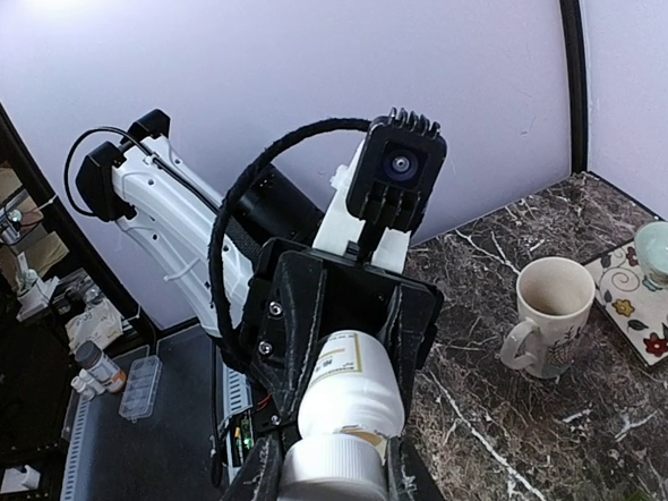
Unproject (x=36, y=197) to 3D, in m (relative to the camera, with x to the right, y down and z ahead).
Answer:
(-0.495, -0.090, 0.512)

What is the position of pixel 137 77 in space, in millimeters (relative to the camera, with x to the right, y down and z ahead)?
(-292, -259, 489)

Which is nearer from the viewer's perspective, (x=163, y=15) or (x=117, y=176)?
(x=117, y=176)

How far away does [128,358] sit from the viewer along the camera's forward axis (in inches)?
27.88

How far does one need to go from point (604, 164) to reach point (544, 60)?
261mm

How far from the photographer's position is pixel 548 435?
0.374 m

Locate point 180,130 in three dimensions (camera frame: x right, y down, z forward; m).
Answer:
(-0.238, -0.186, 0.552)

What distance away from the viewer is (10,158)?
0.465 m

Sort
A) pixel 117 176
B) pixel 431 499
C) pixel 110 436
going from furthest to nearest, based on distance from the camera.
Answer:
pixel 110 436, pixel 117 176, pixel 431 499

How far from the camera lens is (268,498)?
71 mm

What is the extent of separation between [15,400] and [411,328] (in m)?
3.028

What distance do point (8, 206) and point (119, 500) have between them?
0.602 metres

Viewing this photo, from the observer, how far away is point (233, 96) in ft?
1.796

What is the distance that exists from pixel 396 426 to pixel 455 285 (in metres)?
0.538

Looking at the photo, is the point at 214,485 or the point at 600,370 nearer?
the point at 600,370

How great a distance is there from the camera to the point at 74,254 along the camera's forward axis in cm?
58.6

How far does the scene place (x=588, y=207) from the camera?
63.3cm

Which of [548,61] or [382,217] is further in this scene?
[548,61]

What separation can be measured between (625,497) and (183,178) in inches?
22.24

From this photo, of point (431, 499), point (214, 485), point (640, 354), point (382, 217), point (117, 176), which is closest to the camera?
point (431, 499)

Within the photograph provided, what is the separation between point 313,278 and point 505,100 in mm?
662

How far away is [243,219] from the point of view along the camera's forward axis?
0.875ft

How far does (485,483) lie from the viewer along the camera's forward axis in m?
0.361
